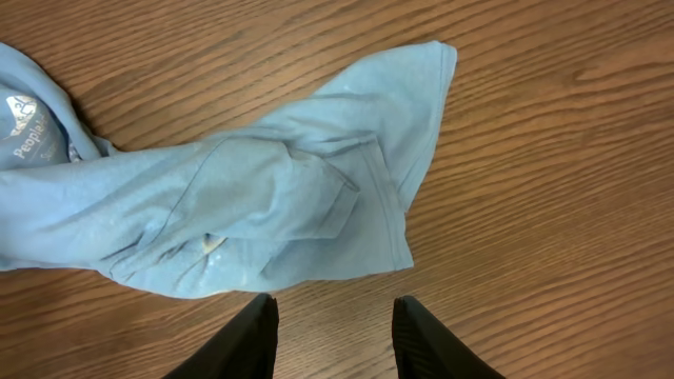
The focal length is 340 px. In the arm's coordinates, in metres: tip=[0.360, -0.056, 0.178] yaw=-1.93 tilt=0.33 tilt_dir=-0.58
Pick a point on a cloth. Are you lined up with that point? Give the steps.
Cloth: at (260, 208)
Where the gripper would land: (318, 213)
Gap right in the picture ≈ -0.040 m
Gap up in the picture ≈ 0.005 m
Picture right, in the arm's axes = (cos(yaw), sin(yaw)) = (cos(-1.93), sin(-1.93)) = (-0.352, -0.936)
Picture up, in the arm's axes = (-sin(yaw), cos(yaw)) = (0.936, -0.352)
Move = gap right × picture right + gap up × picture up = -0.040 × (-0.352, -0.936) + 0.005 × (0.936, -0.352) = (0.019, 0.036) m
New position = tip + move = (0.360, -0.056) + (0.019, 0.036) = (0.379, -0.020) m
Distance to move = √(0.019² + 0.036²) = 0.041 m
Lined up (within 0.02 m)? 0.041 ≥ 0.02, so no
